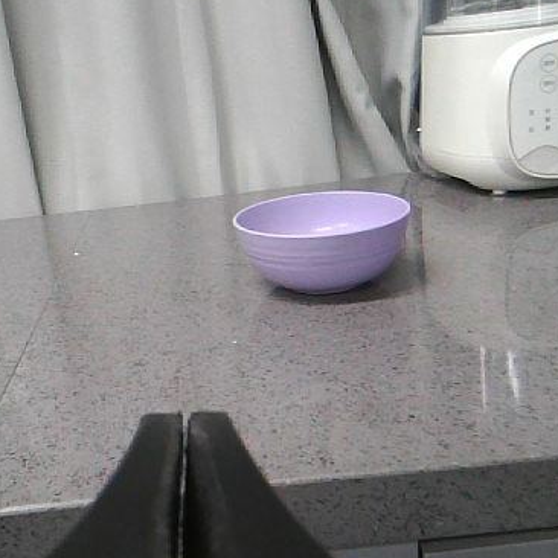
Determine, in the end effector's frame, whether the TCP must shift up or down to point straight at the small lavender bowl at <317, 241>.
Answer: down
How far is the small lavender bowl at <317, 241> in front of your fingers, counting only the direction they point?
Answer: about 399 mm
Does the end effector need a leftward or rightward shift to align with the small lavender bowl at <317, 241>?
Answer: right
